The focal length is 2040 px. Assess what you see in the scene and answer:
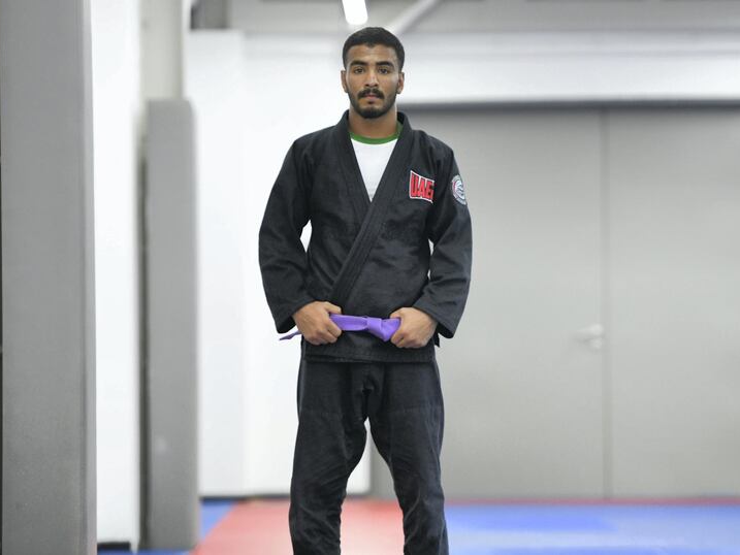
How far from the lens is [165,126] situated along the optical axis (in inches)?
317

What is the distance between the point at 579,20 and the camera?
11218 mm

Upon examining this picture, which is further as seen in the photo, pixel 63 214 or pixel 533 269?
pixel 533 269

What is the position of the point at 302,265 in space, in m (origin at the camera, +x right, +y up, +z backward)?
(-0.15, 0.03, -4.59)

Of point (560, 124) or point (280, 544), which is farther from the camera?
point (560, 124)

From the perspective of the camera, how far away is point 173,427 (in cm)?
810

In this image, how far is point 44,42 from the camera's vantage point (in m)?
5.07

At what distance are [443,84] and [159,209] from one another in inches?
134

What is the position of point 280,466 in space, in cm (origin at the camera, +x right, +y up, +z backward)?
(-49, -104, -1120)

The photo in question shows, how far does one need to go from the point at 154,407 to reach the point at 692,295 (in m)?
4.26

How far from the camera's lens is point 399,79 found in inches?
183

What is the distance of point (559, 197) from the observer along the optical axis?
11.4 meters

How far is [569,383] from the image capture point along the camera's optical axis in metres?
11.4

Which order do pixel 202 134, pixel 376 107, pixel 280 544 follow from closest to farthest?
pixel 376 107 < pixel 280 544 < pixel 202 134

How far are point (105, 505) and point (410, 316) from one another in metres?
3.41

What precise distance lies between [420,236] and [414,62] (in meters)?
6.66

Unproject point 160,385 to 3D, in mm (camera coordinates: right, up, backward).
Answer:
(-829, -427, -8078)

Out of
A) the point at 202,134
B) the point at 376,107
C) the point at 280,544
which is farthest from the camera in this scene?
the point at 202,134

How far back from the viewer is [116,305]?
765cm

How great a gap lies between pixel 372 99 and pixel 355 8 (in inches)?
211

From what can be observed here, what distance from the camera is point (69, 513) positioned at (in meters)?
5.07

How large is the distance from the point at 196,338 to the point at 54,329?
3101 mm

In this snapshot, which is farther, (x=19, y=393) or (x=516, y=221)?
(x=516, y=221)
